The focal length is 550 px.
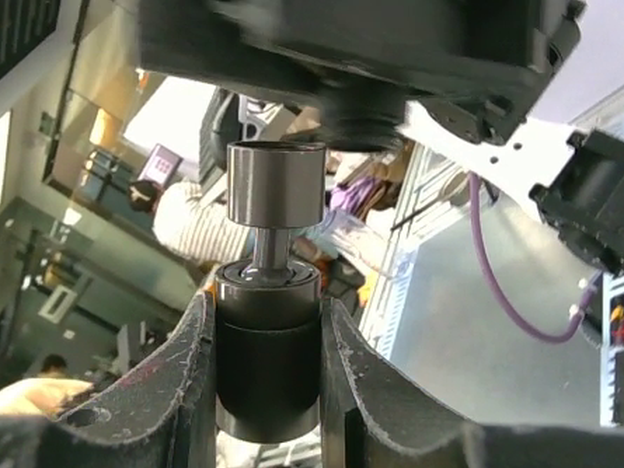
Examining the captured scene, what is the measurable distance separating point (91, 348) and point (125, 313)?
1.457 ft

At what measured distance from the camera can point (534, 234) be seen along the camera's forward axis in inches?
25.97

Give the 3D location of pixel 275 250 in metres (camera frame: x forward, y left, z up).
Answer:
(0.128, 0.009, -0.004)

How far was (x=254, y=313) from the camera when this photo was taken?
4.91 inches

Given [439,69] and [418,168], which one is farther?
[418,168]

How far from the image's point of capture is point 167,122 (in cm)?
389.6

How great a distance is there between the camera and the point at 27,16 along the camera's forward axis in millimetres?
4316

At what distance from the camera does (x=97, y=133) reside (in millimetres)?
4745

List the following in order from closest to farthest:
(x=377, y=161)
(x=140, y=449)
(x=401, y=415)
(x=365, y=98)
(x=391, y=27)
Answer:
(x=140, y=449)
(x=401, y=415)
(x=391, y=27)
(x=365, y=98)
(x=377, y=161)

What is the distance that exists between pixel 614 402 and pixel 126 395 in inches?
17.96

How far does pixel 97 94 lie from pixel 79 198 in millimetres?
950

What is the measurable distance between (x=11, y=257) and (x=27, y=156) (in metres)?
0.95

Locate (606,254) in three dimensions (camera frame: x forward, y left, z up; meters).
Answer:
(0.390, -0.206, -0.014)

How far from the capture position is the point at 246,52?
0.11 m

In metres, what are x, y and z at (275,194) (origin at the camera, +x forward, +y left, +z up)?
(0.122, 0.008, 0.009)

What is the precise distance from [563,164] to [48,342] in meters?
5.35

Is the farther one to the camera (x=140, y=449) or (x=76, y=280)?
(x=76, y=280)

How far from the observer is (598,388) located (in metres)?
0.46

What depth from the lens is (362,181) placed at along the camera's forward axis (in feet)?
5.60

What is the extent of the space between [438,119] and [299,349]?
22.4 cm

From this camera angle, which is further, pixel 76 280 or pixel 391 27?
pixel 76 280

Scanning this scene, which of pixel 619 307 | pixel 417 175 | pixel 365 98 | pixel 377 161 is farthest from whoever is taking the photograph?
pixel 377 161

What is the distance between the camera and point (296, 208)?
12.4cm
